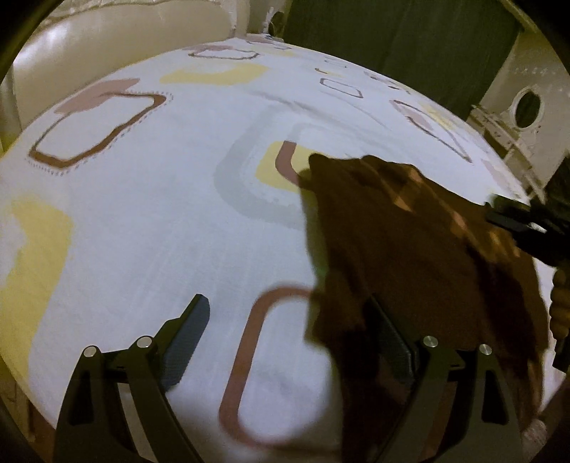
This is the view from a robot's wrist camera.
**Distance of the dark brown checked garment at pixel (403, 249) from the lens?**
about 140 millimetres

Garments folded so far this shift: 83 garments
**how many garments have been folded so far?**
83 garments

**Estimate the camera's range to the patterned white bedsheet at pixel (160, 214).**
about 133 millimetres

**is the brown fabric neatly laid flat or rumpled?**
rumpled, hanging over the edge

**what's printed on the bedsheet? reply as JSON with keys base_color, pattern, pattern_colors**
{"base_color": "white", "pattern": "rounded abstract shapes and outlines", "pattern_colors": ["brown", "yellow", "grey"]}

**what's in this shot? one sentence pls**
A dark brown cloth item lies rumpled on a bed with a patterned white sheet, with black gripper jaws in the foreground.

